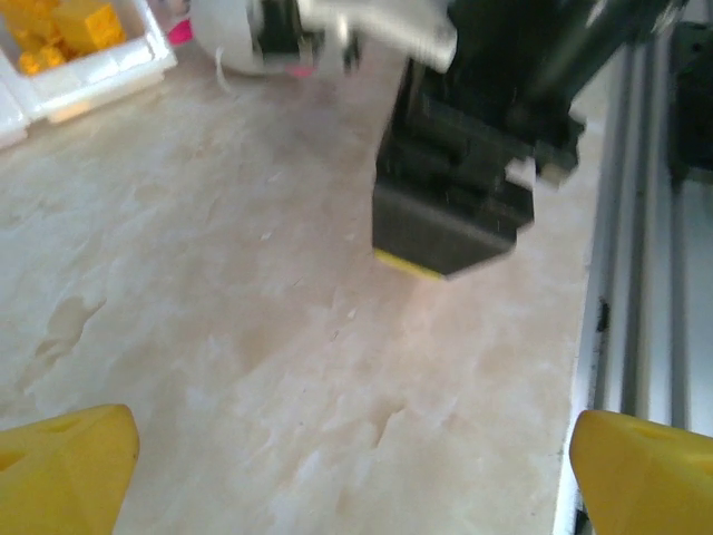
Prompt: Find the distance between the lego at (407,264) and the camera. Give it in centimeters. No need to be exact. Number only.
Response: 19

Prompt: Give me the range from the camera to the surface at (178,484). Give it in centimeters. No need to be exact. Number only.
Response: 21

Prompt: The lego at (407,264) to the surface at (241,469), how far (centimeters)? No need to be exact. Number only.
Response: 13

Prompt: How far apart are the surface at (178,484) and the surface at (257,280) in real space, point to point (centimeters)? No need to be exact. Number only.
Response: 12

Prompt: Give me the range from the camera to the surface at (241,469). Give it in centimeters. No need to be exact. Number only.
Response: 21

